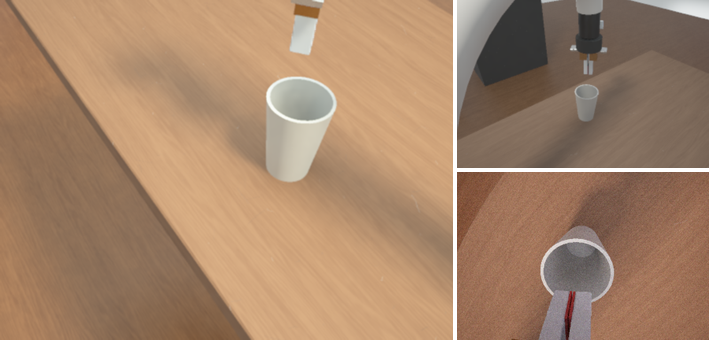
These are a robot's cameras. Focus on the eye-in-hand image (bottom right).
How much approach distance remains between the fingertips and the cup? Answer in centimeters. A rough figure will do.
approximately 13 cm
